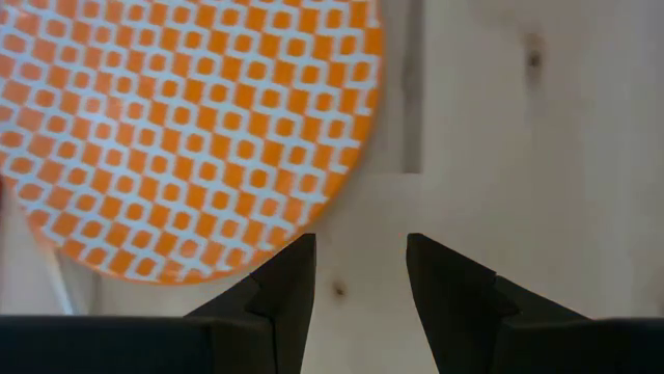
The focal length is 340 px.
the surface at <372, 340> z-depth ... 15.9 cm
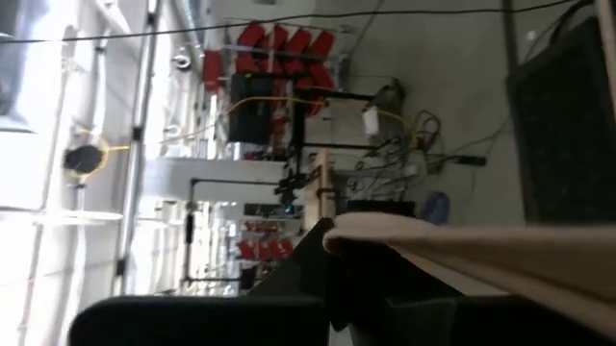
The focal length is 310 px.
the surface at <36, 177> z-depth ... 271.4 cm
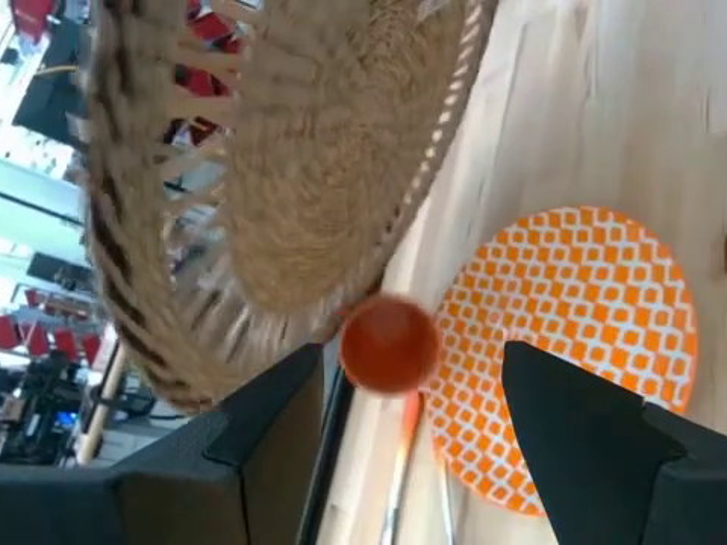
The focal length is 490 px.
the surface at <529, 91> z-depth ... 47.0 cm
